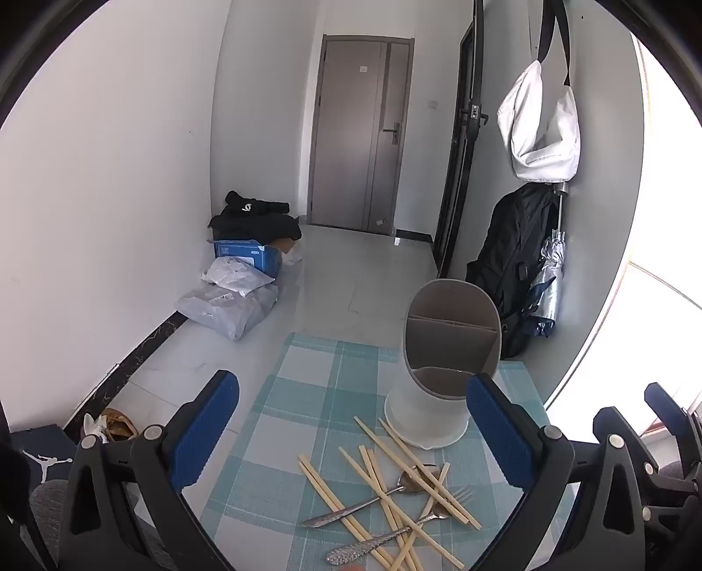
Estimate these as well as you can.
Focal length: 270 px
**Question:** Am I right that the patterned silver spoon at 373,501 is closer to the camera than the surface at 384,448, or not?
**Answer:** yep

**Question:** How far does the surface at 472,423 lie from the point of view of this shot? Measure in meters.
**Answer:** Its depth is about 0.325 meters.

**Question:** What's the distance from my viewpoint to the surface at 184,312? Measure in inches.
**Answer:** It's about 40.8 inches away.

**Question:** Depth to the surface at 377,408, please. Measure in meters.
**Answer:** Depth: 0.346 meters.

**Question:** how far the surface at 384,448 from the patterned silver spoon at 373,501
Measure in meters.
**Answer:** The distance is about 0.072 meters.

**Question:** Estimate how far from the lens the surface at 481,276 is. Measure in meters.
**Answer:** It's 0.552 meters away.

